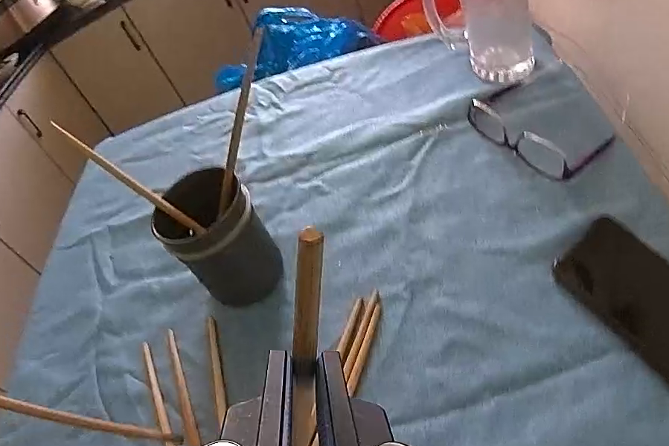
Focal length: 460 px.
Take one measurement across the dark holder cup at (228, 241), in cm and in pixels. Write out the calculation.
True span: about 12.6 cm
Edges: (174, 183), (272, 289)
Span in pixels = sqrt((272 - 174)^2 + (289 - 183)^2) = 144 px
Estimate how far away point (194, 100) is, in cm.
166.3
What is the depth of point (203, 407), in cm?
35.5
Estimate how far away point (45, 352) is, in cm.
45.9
